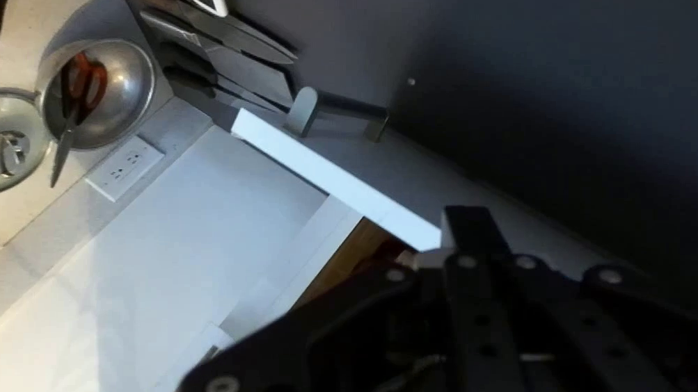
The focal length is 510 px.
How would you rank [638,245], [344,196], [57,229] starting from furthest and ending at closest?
[57,229]
[638,245]
[344,196]

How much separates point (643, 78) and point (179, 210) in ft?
2.673

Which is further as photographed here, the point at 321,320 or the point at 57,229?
the point at 57,229

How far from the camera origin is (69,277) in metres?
0.909

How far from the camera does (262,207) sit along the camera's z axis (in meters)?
0.972

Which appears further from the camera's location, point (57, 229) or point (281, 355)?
point (57, 229)

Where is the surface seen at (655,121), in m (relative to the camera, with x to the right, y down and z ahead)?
(0.240, -0.059, 0.388)

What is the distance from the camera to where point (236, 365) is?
93 millimetres

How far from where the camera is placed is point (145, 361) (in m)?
0.844

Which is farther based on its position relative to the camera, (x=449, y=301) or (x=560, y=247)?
(x=560, y=247)

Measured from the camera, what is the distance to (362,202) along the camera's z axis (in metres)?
0.344

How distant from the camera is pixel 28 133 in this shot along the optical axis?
2.677 feet

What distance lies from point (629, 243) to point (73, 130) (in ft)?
2.653

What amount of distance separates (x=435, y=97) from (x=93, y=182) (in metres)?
0.727

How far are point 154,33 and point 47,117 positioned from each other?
0.211m

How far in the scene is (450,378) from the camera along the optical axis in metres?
0.089

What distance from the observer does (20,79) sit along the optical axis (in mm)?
773

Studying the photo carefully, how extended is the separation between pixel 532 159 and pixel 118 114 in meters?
0.705

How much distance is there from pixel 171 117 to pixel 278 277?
59.8 cm

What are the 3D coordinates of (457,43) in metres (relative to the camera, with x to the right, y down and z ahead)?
(0.098, -0.137, 0.450)

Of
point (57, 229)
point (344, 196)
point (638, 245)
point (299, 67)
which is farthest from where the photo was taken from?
point (57, 229)

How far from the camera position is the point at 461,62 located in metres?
0.466

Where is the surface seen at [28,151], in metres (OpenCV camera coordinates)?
(-0.503, -0.071, 0.825)
